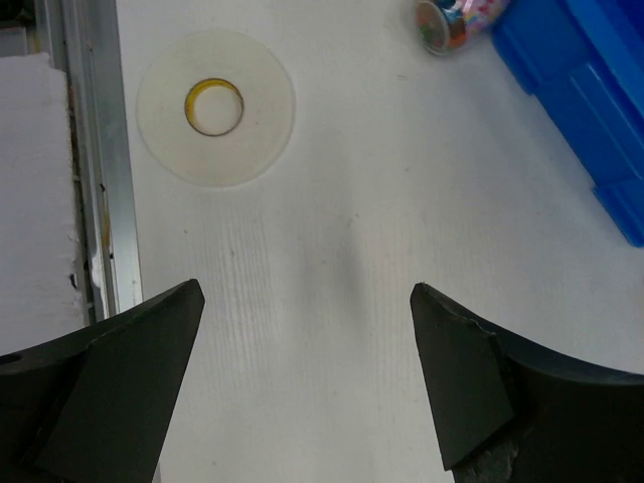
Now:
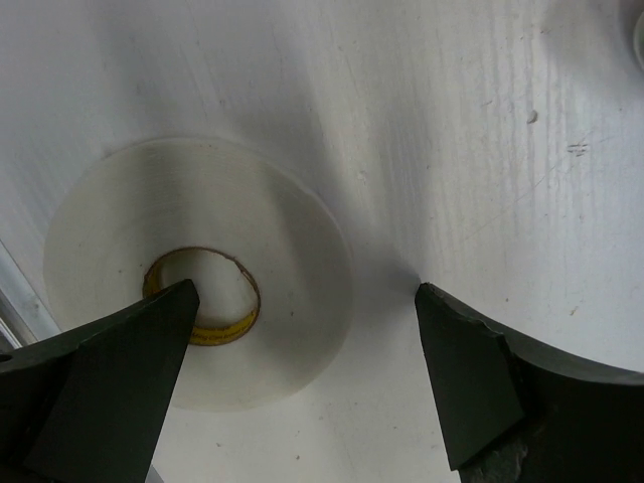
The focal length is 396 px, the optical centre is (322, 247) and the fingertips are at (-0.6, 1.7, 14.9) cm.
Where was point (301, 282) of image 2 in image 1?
[265, 105]
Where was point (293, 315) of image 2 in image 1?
[257, 124]
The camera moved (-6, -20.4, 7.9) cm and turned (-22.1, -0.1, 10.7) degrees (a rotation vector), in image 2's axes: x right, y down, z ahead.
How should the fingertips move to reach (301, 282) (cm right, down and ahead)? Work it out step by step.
Match in image 1: (265, 105)
Lens distortion: small
With the camera's turn undone = (265, 105) rotated by (22.1, 0.1, -10.7) degrees = (203, -88)
Parallax in y = -88 - 282 = -370 px
Pixels from centre = -88 - 247 = -335 px
Depth = (focal length × move down - pixels from centre × move ahead) / parallax = (396 × (-20.4) - (-335) × 7.9) / (-370) = (-8078.4 - (-2646.5)) / (-370) = -5431.9 / (-370) = 14.7 cm
Right of the camera = (x - centre x) × depth / focal length = (301 - 322) × 14.7 / 396 = -0.8 cm
Down from the camera = (y - centre y) × depth / focal length = (282 - 247) × 14.7 / 396 = 1.3 cm
Offset = (right, down, depth) - fingertips = (-0.8, 1.3, 14.7) - (-0.6, 1.7, 14.9) = (-0.2, -0.4, -0.2) cm
Would the fingertips close on that exact spot? yes
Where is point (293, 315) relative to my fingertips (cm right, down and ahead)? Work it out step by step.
Match in image 1: (257, 124)
Lens distortion: small
With the camera's turn undone = (257, 124) rotated by (22.1, 0.1, -10.7) degrees = (200, -57)
Parallax in y = -57 - 315 = -372 px
Pixels from centre = -57 - 247 = -304 px
Depth = (focal length × move down - pixels from centre × move ahead) / parallax = (396 × (-20.4) - (-304) × 7.9) / (-372) = (-8078.4 - (-2401.6)) / (-372) = -5676.8 / (-372) = 15.3 cm
Right of the camera = (x - centre x) × depth / focal length = (293 - 322) × 15.3 / 396 = -1.1 cm
Down from the camera = (y - centre y) × depth / focal length = (315 - 247) × 15.3 / 396 = 2.6 cm
Offset = (right, down, depth) - fingertips = (-1.1, 2.6, 15.3) - (-0.6, 1.7, 14.9) = (-0.5, 0.9, 0.4) cm
Would the fingertips close on that exact spot? yes
